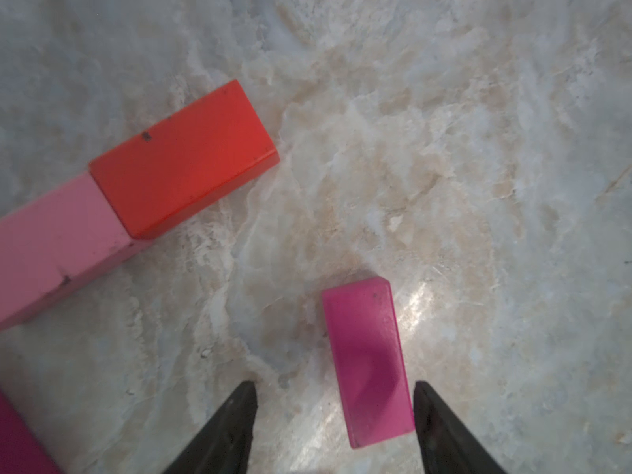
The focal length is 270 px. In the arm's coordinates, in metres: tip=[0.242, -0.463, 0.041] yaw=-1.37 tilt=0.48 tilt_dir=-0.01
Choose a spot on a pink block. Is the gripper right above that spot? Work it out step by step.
Pink block: at (371, 379)
Where the gripper would land: (333, 378)
Gap right in the image ~ 0.016 m
Gap up in the image ~ -0.001 m
Image right, in the arm's axes = (cos(yaw), sin(yaw)) = (cos(-1.37), sin(-1.37)) = (0.199, -0.980)
Image up, in the arm's axes = (-sin(yaw), cos(yaw)) = (0.980, 0.199)
Move = gap right * image right + gap up * image up = 0.016 * (0.199, -0.980) + (-0.001) * (0.980, 0.199) = (0.002, -0.016) m
Target = tip + move = (0.242, -0.463) + (0.002, -0.016) = (0.244, -0.479) m
Distance to move = sqrt(0.002**2 + (-0.016)**2) = 0.016 m
Lined up (within 0.02 m)? 0.016 < 0.02, so yes
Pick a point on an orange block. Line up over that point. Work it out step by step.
Orange block: at (163, 175)
Where the gripper would land: (333, 378)
Gap right in the image ~ -0.063 m
Gap up in the image ~ 0.074 m
Image right, in the arm's axes = (cos(yaw), sin(yaw)) = (cos(-1.37), sin(-1.37)) = (0.199, -0.980)
Image up, in the arm's axes = (-sin(yaw), cos(yaw)) = (0.980, 0.199)
Move = gap right * image right + gap up * image up = -0.063 * (0.199, -0.980) + 0.074 * (0.980, 0.199) = (0.060, 0.076) m
Target = tip + move = (0.242, -0.463) + (0.060, 0.076) = (0.302, -0.387) m
Distance to move = sqrt(0.060**2 + 0.076**2) = 0.097 m
Lined up to begin with (within 0.02 m)? 0.097 >= 0.02, so no
